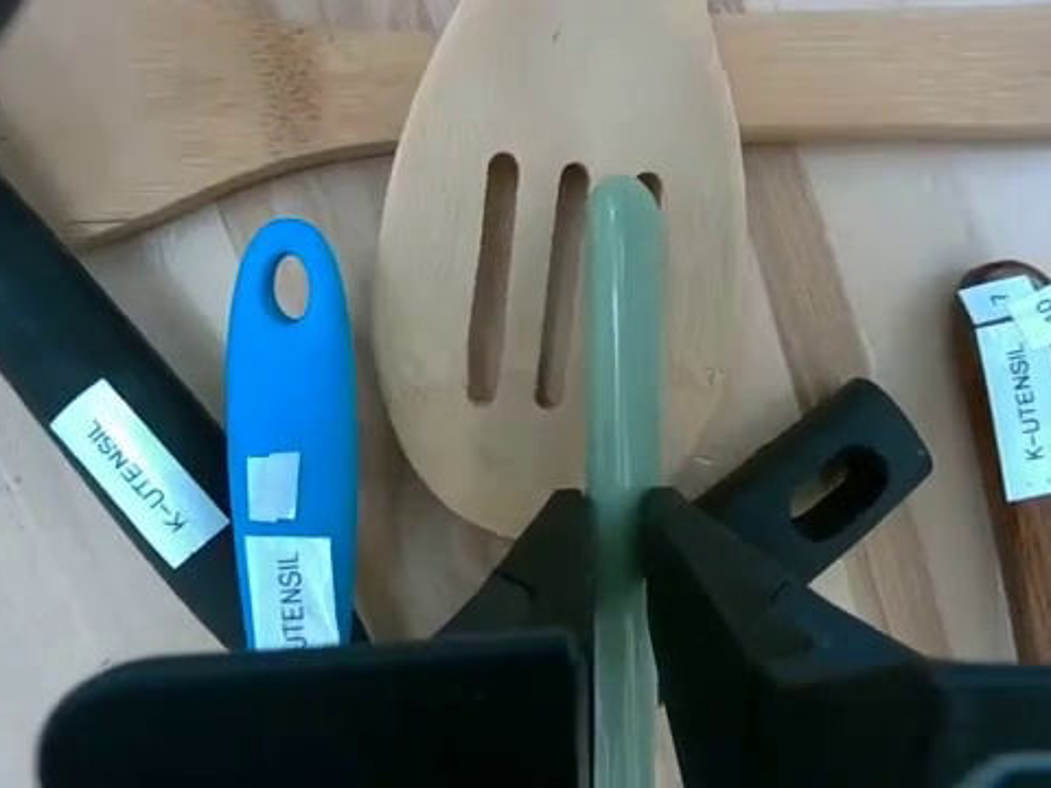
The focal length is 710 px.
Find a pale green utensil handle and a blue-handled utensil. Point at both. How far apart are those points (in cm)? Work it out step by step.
Pale green utensil handle: at (620, 349), depth ≈ 10.2 cm
Blue-handled utensil: at (290, 395), depth ≈ 9.4 cm
Difference across the image ≈ 4.5 cm
Depth difference = 10.2 − 9.4 = 0.8 cm
Distance = √(difference across the image² + depth difference²) = √(4.5² + 0.8²) = 4.6 cm
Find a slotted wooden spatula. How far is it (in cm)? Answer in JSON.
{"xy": [522, 241], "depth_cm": 10.8}
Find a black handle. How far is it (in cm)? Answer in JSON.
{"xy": [44, 360], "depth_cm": 10.0}
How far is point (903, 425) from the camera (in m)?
0.117
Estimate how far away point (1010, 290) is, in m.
0.119
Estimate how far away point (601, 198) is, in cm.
10.5
